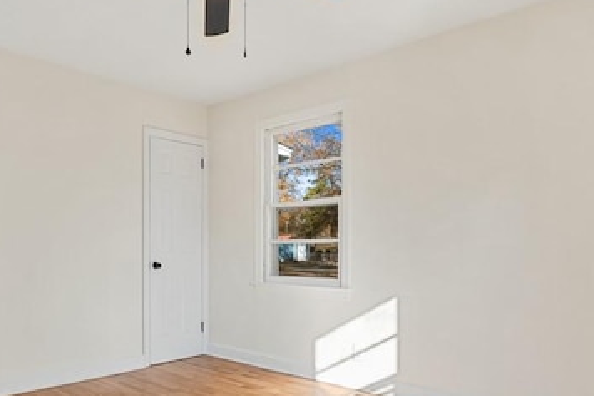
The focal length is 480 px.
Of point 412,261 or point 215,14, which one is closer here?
point 215,14

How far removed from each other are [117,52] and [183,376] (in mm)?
2786

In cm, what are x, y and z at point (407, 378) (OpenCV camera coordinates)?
(82, 138, 366)

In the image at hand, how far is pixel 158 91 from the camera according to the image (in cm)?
471

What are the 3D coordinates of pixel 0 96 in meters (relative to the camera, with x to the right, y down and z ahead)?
(-2.30, -0.79, 3.53)

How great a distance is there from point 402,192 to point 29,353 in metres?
3.21

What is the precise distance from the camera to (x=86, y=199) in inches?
158

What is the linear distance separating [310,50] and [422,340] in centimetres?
237

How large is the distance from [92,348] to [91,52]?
8.13ft

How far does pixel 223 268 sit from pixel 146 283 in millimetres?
872

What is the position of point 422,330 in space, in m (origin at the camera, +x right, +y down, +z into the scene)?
(0.91, 0.99, 3.65)

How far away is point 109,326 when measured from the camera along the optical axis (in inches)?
160

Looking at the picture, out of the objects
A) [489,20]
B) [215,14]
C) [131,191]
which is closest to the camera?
[215,14]

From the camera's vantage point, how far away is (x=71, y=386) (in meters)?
3.58

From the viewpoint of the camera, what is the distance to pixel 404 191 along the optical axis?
387cm

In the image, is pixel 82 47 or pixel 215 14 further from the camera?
pixel 82 47

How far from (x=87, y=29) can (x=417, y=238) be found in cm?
282

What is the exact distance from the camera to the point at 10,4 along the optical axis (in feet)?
9.63

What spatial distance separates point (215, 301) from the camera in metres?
4.99

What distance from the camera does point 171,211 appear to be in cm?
477

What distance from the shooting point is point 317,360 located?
4.16 metres

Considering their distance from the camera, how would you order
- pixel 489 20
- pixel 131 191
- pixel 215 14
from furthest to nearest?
pixel 131 191
pixel 489 20
pixel 215 14

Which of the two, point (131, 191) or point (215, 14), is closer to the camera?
point (215, 14)
